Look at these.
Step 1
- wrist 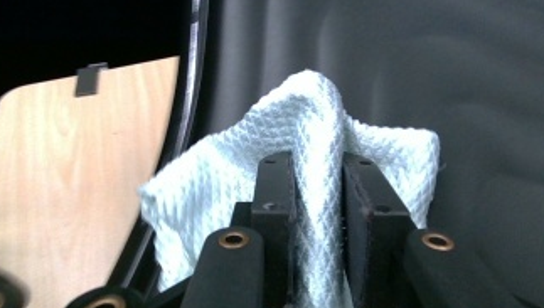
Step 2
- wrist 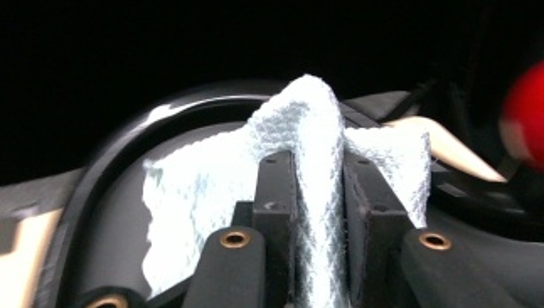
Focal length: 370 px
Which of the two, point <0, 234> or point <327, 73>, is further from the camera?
Point <327, 73>
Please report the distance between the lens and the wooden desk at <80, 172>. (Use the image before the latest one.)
0.319 meters
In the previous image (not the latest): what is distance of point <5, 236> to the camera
0.280 meters
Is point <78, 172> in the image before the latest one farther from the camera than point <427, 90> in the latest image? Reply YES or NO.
NO
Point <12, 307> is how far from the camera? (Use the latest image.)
0.299 meters
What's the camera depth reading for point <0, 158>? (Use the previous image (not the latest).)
0.328 meters
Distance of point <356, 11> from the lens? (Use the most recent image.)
1.036 meters
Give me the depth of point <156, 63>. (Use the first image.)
0.414 meters
